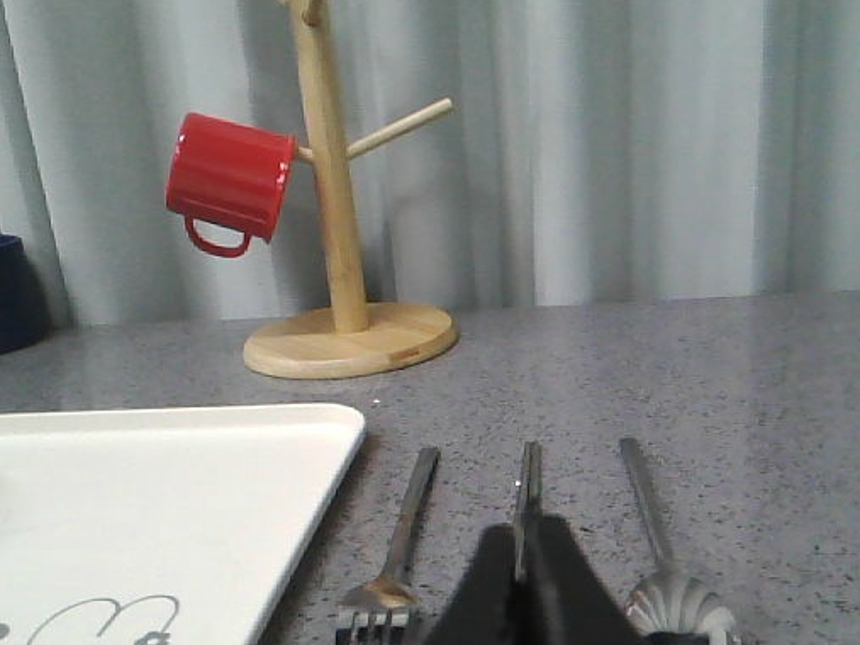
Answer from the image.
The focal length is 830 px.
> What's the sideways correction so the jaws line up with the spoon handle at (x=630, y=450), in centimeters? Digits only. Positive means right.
5.4
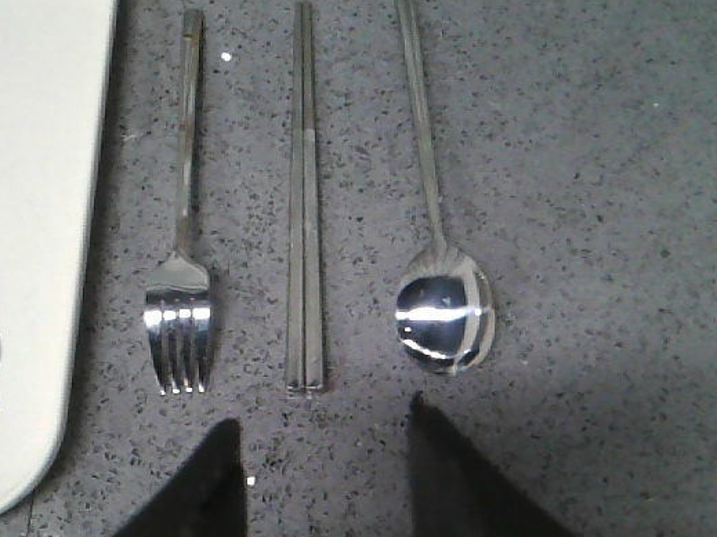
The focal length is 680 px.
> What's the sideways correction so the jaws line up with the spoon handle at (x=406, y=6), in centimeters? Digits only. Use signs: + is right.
3.8
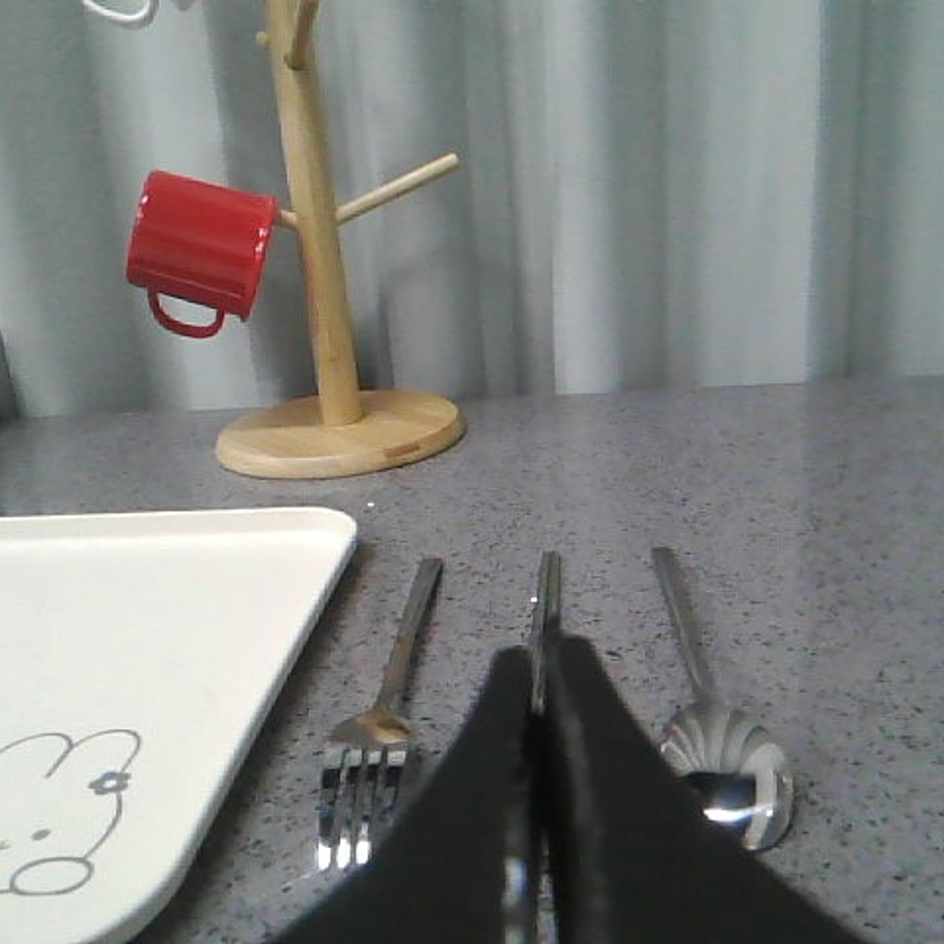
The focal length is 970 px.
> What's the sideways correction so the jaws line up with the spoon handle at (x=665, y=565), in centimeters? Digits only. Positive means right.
5.3
